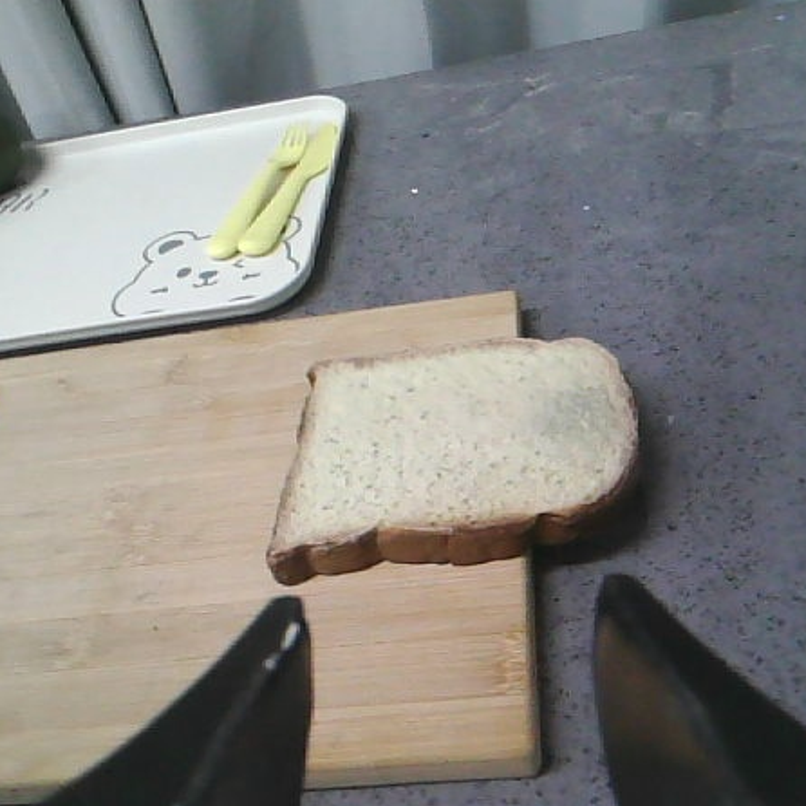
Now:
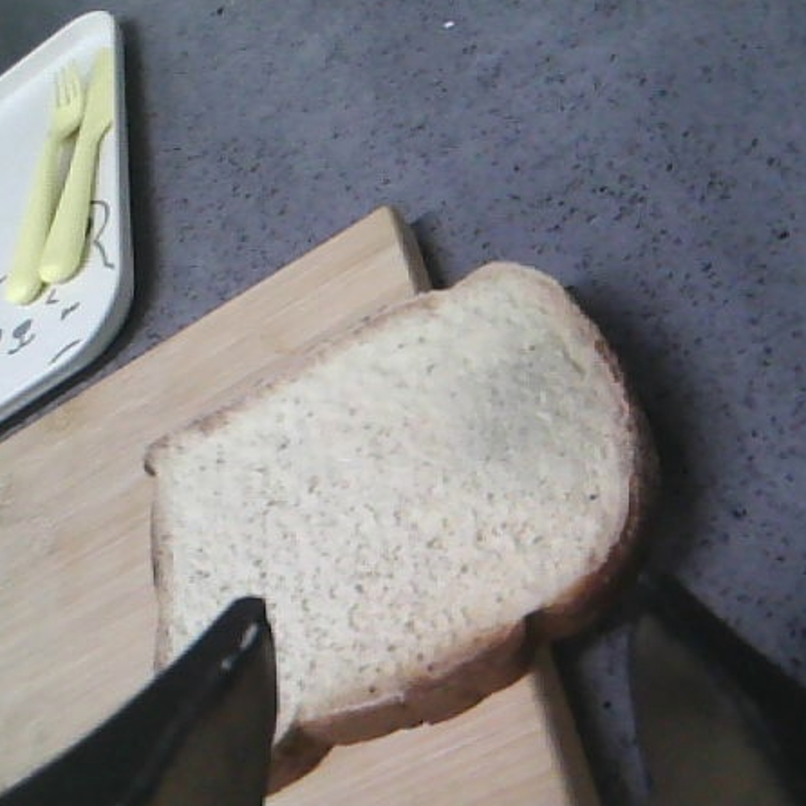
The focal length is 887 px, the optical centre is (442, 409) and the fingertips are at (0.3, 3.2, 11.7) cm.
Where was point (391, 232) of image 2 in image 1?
[512, 306]
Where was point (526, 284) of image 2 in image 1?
[596, 355]
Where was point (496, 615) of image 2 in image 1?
[520, 509]
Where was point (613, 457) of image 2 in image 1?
[618, 455]
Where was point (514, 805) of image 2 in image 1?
[491, 614]
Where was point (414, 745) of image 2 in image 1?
[437, 573]
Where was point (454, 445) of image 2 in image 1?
[523, 421]
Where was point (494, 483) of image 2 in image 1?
[542, 447]
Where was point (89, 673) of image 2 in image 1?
[218, 482]
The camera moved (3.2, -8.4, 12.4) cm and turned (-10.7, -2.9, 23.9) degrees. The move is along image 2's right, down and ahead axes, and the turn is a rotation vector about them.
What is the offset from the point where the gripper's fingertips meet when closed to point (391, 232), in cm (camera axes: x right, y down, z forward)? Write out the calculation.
Match in image 1: (512, 306)
Lens distortion: small
Corrected for the turn = (512, 306) rotated by (10.7, 2.9, -23.9) degrees = (475, 106)
Disparity in y = 106 - 232 = -126 px
Pixels from centre = 106 - 409 = -303 px
Depth = (focal length * move down - pixels from centre * move ahead) / disparity = (887 * (-8.4) - (-303) * 12.4) / (-126) = (-7450.8 - (-3757.2)) / (-126) = -3693.6 / (-126) = 29.3 cm
Right of the camera = (x - centre x) * depth / focal length = (391 - 442) * 29.3 / 887 = -1.7 cm
Down from the camera = (y - centre y) * depth / focal length = (232 - 409) * 29.3 / 887 = -5.8 cm
Offset = (right, down, depth) - fingertips = (-1.7, -5.8, 29.3) - (0.3, 3.2, 11.7) = (-2.0, -9.0, 17.6) cm
Would the fingertips close on that exact spot? no
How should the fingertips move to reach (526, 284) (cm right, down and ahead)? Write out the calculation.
Match in image 1: (596, 355)
Lens distortion: small
Corrected for the turn = (596, 355) rotated by (10.7, 2.9, -23.9) degrees = (576, 117)
Disparity in y = 117 - 284 = -167 px
Pixels from centre = 117 - 409 = -292 px
Depth = (focal length * move down - pixels from centre * move ahead) / disparity = (887 * (-8.4) - (-292) * 12.4) / (-167) = (-7450.8 - (-3620.8)) / (-167) = -3830 / (-167) = 22.9 cm
Right of the camera = (x - centre x) * depth / focal length = (526 - 442) * 22.9 / 887 = 2.2 cm
Down from the camera = (y - centre y) * depth / focal length = (284 - 409) * 22.9 / 887 = -3.2 cm
Offset = (right, down, depth) - fingertips = (2.2, -3.2, 22.9) - (0.3, 3.2, 11.7) = (1.9, -6.4, 11.2) cm
Would the fingertips close on that exact spot? no
